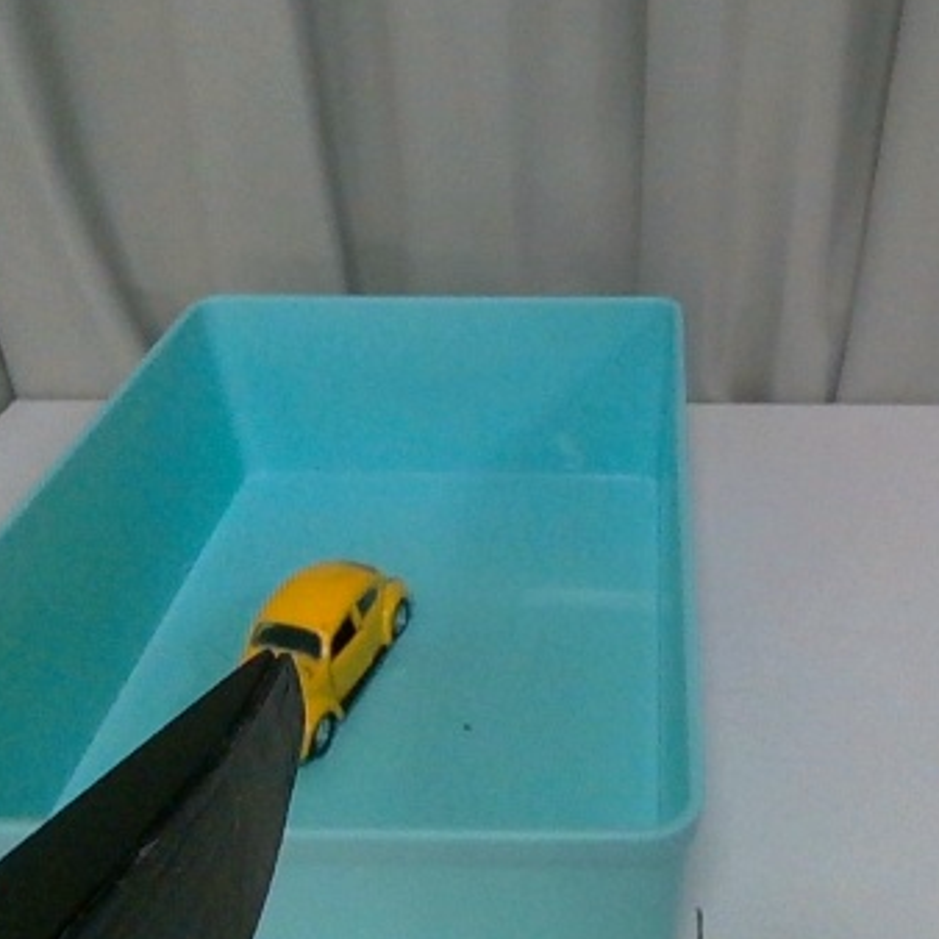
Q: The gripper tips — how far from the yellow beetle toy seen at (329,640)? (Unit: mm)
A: around 328 millimeters
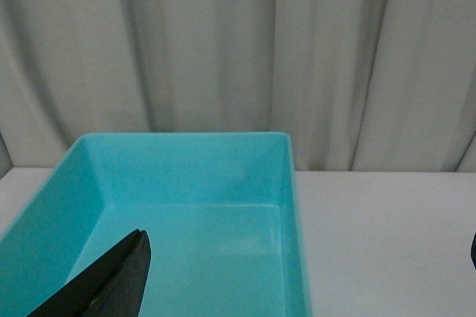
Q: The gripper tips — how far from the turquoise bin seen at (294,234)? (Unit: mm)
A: around 247 millimeters
